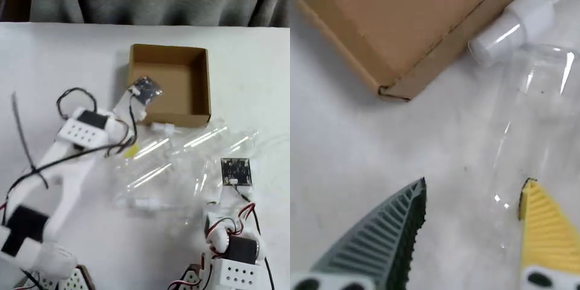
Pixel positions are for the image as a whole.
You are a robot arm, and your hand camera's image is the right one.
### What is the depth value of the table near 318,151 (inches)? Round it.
Approx. 8 in.

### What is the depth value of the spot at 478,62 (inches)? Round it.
Approx. 6 in.

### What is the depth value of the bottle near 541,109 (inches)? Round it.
Approx. 6 in.

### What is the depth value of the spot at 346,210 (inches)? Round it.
Approx. 7 in.

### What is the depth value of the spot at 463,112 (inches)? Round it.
Approx. 7 in.

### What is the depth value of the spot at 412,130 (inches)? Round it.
Approx. 7 in.

